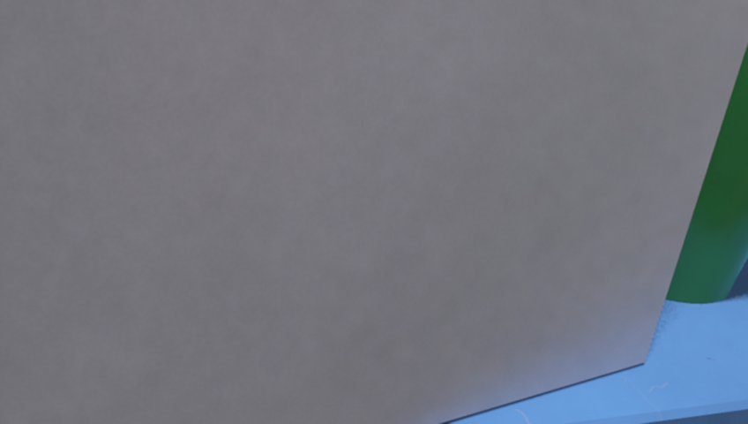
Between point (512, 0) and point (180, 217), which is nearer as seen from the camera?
point (180, 217)

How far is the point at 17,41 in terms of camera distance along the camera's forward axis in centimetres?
11.0

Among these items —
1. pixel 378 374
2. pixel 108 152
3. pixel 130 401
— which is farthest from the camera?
pixel 378 374

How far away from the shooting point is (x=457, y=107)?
6.37 inches

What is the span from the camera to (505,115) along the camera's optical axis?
0.171m

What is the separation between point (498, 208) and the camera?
0.594ft

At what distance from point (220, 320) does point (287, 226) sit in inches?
0.91

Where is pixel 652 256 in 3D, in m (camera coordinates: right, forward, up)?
(0.085, 0.227, -0.014)

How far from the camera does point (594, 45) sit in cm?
17.8

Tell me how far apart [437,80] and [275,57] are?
0.038 meters

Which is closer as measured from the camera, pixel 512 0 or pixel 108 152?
pixel 108 152

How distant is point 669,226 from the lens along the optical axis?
0.226 m

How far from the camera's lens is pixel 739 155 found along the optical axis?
0.272m

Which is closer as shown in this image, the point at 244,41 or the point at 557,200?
the point at 244,41

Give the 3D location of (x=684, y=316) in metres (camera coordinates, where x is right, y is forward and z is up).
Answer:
(0.121, 0.290, -0.041)

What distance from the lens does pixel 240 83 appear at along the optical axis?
5.20 inches

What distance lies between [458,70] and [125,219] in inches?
2.92

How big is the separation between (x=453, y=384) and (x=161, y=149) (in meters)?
0.106

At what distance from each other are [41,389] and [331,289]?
0.195 feet

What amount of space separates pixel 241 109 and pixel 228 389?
0.198 feet

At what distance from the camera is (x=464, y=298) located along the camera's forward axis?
0.187m

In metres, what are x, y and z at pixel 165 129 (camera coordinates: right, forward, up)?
(-0.036, 0.128, 0.014)

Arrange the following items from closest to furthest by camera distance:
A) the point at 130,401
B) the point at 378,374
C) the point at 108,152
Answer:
1. the point at 108,152
2. the point at 130,401
3. the point at 378,374
